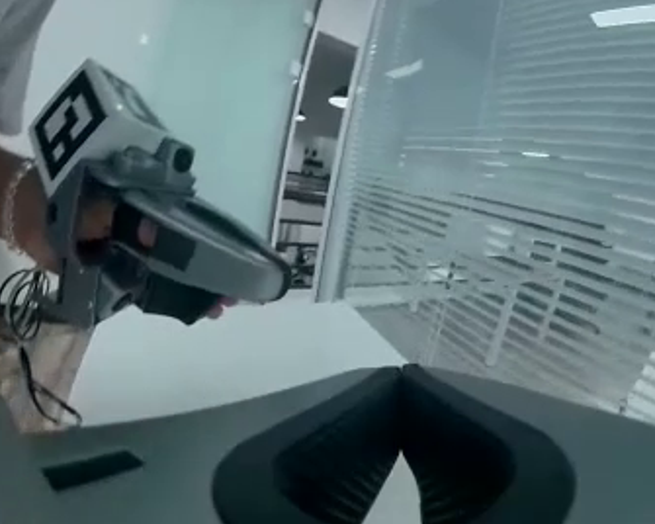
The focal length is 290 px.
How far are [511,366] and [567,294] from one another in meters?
0.150

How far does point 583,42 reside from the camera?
254mm

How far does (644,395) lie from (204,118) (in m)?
2.012

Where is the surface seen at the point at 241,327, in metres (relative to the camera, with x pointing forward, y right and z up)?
(0.679, -0.195, -0.148)

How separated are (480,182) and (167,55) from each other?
5.982 ft

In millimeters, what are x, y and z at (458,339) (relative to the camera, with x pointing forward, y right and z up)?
(503, 234, -148)

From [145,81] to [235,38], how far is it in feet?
1.853

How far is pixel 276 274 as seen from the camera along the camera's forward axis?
0.184 meters

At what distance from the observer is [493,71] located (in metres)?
0.414

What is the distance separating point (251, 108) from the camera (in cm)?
163.6

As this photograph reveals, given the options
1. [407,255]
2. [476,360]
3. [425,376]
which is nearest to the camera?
[425,376]

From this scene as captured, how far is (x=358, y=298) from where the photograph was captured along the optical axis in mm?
839

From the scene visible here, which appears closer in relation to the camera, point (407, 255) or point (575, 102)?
point (575, 102)

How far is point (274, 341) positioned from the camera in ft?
2.133

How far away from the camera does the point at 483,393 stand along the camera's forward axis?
3.09 inches

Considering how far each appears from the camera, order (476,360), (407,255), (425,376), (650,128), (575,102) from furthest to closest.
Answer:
(407,255), (476,360), (575,102), (650,128), (425,376)

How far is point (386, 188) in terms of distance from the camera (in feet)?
2.386

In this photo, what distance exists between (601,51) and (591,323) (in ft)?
1.271

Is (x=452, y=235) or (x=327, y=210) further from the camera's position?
(x=327, y=210)

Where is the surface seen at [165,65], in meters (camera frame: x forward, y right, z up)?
(1.414, -0.969, 1.052)

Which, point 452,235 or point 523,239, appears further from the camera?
point 452,235

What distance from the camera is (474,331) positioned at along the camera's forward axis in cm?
46.9

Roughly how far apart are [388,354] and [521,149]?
1.654 feet
